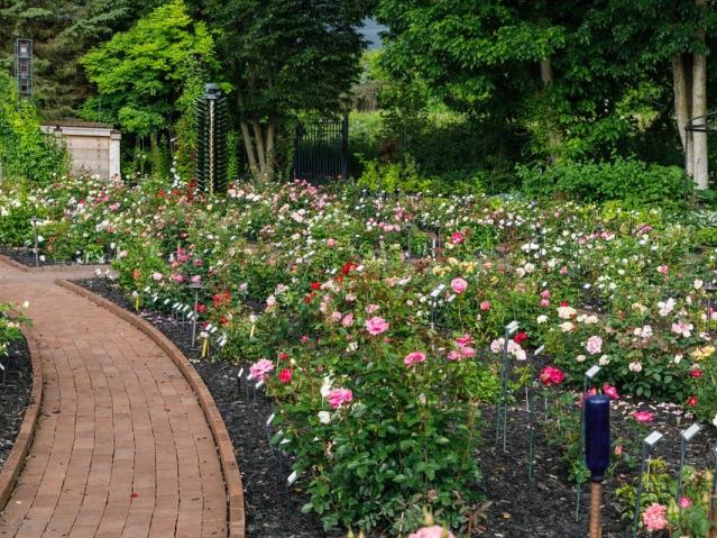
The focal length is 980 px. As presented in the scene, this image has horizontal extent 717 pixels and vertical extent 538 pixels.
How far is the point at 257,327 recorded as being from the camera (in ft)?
22.9

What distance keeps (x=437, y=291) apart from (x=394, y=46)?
15800 millimetres

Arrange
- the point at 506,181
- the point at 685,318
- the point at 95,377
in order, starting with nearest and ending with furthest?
the point at 685,318, the point at 95,377, the point at 506,181

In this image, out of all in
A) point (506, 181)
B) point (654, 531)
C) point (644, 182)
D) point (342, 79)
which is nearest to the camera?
point (654, 531)

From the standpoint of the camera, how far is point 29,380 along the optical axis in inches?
270

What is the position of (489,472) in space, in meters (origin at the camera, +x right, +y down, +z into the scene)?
(0.63, 0.97, 4.65)

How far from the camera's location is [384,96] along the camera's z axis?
27540 millimetres

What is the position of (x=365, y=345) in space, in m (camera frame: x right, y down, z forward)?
(0.03, 0.37, 4.80)

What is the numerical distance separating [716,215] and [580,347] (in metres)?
10.8

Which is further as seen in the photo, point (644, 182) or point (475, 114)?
point (475, 114)

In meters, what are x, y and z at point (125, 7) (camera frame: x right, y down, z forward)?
(-7.19, -8.07, 30.38)

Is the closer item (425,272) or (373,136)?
(425,272)

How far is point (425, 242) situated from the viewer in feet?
38.2

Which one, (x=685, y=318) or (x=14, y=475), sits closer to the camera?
(x=14, y=475)

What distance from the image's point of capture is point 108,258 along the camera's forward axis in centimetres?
1297

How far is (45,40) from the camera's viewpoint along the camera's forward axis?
30673 millimetres

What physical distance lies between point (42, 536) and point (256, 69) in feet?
79.1

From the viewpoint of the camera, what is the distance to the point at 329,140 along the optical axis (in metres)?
25.5

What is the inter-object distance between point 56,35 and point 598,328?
28.0m

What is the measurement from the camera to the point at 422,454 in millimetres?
3889

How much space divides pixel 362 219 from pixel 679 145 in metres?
11.7

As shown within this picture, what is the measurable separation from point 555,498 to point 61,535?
7.17 feet

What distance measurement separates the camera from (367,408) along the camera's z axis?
405 cm
